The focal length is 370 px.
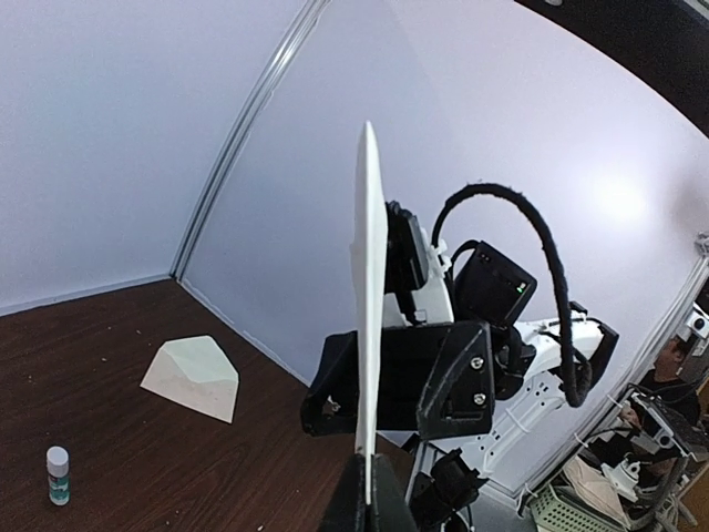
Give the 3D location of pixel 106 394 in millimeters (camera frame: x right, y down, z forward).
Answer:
(-381, 173, 445)

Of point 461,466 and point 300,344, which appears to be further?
point 300,344

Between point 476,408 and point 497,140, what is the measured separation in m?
0.61

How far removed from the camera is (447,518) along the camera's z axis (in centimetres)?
54.2

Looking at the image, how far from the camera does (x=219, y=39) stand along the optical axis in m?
0.58

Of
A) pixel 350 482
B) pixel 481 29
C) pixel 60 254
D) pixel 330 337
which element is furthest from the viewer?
pixel 481 29

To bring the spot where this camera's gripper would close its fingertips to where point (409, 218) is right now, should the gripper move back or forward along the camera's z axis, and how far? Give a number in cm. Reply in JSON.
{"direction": "forward", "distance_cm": 11.7}

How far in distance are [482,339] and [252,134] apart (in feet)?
2.52

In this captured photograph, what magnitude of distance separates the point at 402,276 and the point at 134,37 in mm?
564

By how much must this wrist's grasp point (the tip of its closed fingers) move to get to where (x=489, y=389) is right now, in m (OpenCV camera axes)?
(0.071, 0.012, 0.108)

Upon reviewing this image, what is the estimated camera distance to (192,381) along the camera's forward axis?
58.4 centimetres

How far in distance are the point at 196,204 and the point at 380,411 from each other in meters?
0.77

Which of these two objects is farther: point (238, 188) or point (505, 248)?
point (238, 188)

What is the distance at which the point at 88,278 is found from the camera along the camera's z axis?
0.61 m

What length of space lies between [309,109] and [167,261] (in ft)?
1.63

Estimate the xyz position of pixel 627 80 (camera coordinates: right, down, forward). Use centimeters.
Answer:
(54.3, -40.6, 56.4)

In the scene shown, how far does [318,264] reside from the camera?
0.79 meters

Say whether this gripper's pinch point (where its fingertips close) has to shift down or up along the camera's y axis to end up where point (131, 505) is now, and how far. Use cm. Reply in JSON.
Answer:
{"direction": "down", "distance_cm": 21.9}

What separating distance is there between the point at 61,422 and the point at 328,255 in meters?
0.59

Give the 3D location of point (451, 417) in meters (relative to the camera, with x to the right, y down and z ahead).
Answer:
(0.048, 0.077, 0.192)

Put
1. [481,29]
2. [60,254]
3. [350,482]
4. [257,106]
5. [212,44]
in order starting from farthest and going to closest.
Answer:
[257,106]
[481,29]
[212,44]
[60,254]
[350,482]

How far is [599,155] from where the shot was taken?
0.61 m

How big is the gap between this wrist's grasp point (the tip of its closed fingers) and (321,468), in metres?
0.55

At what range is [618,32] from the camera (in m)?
1.66

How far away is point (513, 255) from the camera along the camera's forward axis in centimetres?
68.2

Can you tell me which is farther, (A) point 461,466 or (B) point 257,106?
(B) point 257,106

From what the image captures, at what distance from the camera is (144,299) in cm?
69.2
